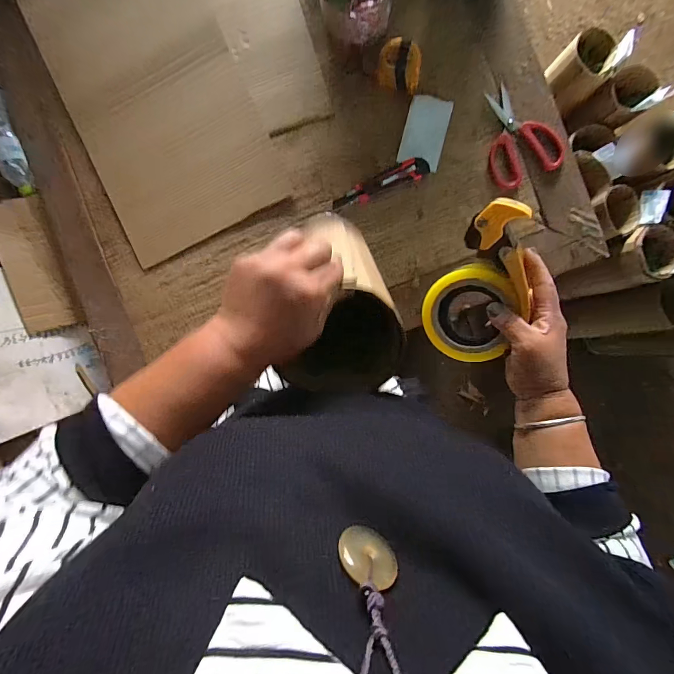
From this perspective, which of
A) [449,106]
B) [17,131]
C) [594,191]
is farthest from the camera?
[594,191]

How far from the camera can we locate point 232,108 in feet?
2.15

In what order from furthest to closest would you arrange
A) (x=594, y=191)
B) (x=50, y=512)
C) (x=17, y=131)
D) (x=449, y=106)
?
(x=594, y=191) → (x=17, y=131) → (x=449, y=106) → (x=50, y=512)

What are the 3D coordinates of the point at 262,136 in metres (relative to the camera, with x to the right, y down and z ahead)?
(-0.139, -0.375, 0.664)

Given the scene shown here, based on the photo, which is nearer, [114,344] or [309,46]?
[309,46]

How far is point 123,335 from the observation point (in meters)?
0.73

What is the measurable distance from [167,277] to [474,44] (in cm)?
71.1

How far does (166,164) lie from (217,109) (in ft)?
0.46

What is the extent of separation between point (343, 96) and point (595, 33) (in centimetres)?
60.8

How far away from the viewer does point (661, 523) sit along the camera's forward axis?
1.24 m

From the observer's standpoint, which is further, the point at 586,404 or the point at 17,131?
the point at 586,404

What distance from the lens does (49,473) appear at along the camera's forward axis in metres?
0.24

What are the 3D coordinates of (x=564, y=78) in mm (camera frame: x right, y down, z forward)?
(526, -598, 820)

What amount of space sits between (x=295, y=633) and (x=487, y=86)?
798 millimetres

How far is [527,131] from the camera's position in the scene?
630 mm

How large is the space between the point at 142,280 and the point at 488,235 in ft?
2.12

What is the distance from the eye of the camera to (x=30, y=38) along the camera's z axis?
2.210 feet

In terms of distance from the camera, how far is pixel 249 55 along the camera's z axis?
65.3cm

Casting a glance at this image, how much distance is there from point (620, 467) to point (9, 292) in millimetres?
1848

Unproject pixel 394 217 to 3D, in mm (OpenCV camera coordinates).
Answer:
(109, -225, 667)

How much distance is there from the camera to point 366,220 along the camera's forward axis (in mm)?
665

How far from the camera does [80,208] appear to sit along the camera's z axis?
2.297ft

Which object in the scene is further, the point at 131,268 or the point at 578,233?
the point at 131,268
